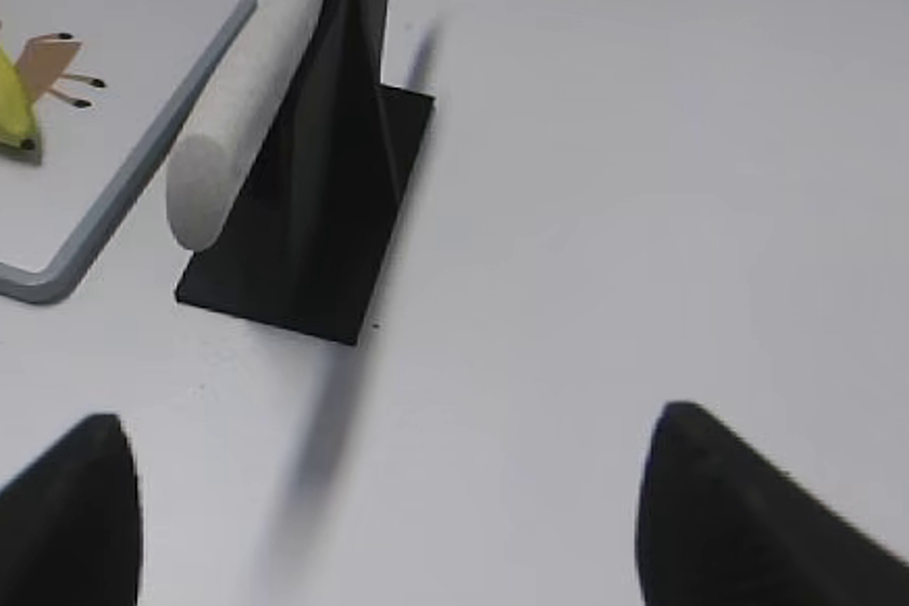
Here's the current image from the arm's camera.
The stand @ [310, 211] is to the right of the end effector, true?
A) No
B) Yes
A) No
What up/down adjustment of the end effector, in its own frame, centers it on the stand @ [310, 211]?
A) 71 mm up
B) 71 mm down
B) 71 mm down
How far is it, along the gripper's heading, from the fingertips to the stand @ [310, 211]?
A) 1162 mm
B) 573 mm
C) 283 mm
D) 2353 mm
C) 283 mm
